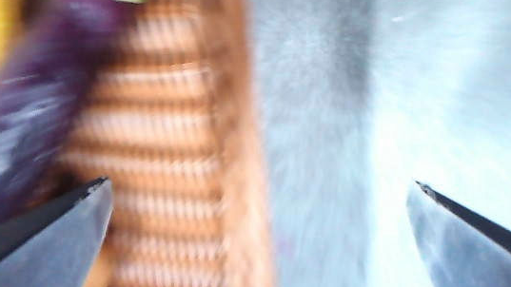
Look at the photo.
What move in the gripper's own frame would carry the fingertips to the eggplant at <24, 99>? A rough figure will do. Write numbers in words. -> Left by eighty-four millimetres, up by twenty-one millimetres, forward by twenty-five millimetres
